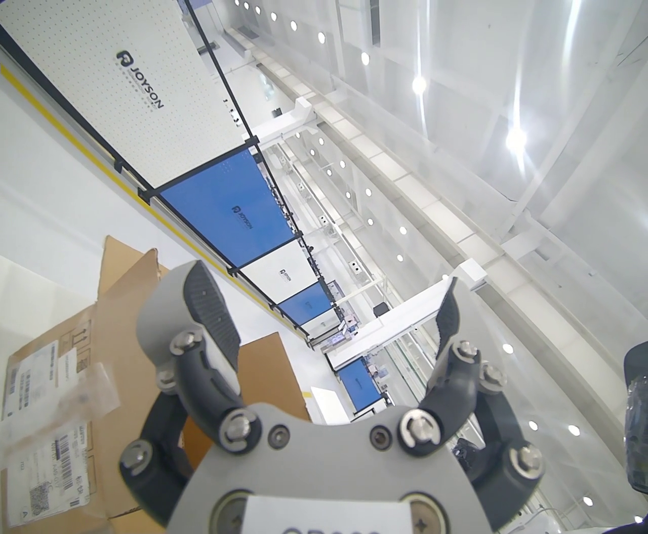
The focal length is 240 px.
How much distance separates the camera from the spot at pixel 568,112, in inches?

About 122.9 inches.

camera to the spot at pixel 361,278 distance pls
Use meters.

About 7.528 meters.

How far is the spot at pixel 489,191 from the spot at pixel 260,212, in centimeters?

That's roughly 467.6 centimeters.

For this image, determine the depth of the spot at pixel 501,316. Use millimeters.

5566 millimeters.

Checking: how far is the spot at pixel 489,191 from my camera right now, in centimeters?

Approximately 491.5 centimeters.

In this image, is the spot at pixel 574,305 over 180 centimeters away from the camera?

Yes

